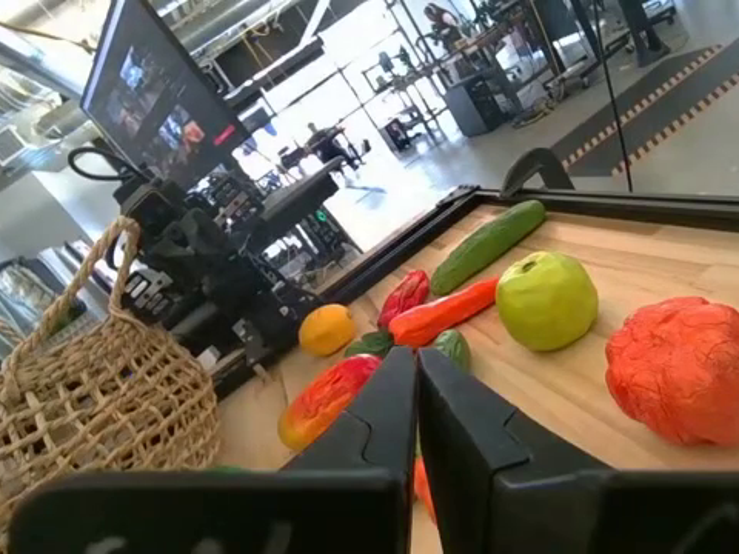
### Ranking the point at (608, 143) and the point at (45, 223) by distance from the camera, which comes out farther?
the point at (45, 223)

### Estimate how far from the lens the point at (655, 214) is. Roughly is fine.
around 444 millimeters

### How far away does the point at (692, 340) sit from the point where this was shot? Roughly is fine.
around 236 millimeters

